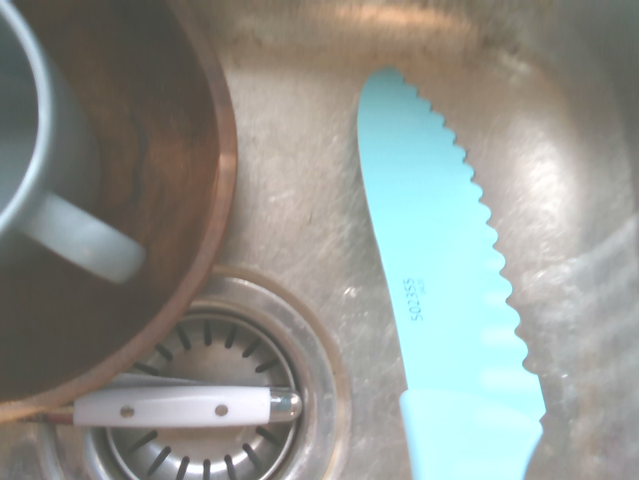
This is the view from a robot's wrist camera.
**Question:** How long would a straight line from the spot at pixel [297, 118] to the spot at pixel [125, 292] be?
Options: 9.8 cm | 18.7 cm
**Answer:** 9.8 cm

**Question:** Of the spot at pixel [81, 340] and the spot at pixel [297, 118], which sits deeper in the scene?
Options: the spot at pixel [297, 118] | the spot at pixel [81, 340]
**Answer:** the spot at pixel [297, 118]

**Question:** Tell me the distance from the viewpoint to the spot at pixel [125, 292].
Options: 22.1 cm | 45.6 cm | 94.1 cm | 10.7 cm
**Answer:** 22.1 cm

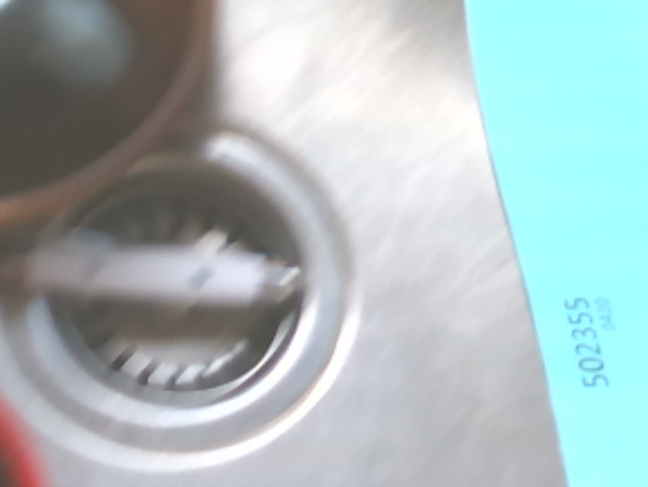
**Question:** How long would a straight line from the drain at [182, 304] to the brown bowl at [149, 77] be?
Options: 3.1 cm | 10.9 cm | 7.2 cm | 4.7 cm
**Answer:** 7.2 cm

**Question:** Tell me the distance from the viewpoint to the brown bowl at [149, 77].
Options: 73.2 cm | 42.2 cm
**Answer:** 42.2 cm

